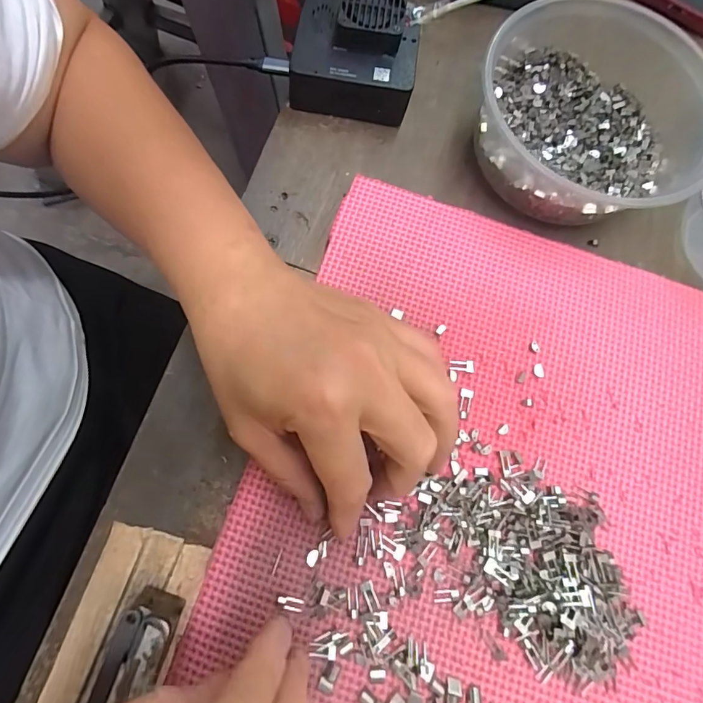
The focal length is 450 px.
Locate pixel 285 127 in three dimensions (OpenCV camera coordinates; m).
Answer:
(-0.045, -0.151, 0.283)

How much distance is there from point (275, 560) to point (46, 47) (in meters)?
0.29

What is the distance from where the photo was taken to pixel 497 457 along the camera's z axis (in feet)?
0.81

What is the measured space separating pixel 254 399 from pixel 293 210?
0.460 feet

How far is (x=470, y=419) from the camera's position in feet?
0.81

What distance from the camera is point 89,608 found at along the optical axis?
221mm

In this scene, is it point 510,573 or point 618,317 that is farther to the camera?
point 618,317

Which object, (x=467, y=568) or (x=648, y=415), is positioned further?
(x=648, y=415)

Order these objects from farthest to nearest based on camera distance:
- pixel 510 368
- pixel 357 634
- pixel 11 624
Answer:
pixel 11 624, pixel 510 368, pixel 357 634

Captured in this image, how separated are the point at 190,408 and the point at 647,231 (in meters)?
0.30

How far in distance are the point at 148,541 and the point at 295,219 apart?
0.630 ft

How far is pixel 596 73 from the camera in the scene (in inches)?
11.14

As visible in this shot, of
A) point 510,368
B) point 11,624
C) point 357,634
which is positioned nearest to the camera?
point 357,634

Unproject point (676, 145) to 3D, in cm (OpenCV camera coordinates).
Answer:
(19.3, -12.5, 27.0)

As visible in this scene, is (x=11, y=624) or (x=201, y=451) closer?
(x=201, y=451)

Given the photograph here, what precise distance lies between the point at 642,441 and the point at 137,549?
267 millimetres

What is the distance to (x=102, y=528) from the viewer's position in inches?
8.97

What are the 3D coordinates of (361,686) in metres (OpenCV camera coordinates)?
(0.003, 0.146, 0.221)

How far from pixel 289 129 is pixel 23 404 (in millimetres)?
248

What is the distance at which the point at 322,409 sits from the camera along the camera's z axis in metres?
0.17

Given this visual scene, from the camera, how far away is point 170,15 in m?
0.86

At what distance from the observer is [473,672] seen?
230mm

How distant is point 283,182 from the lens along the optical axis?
0.899ft
